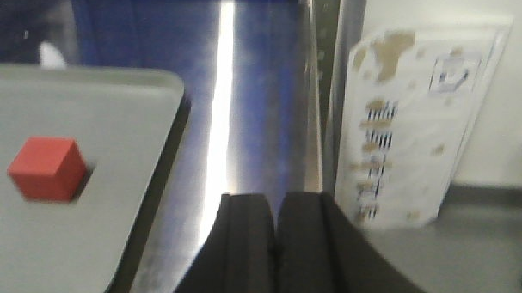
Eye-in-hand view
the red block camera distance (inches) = 11.4
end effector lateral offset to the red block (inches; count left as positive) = 6.1
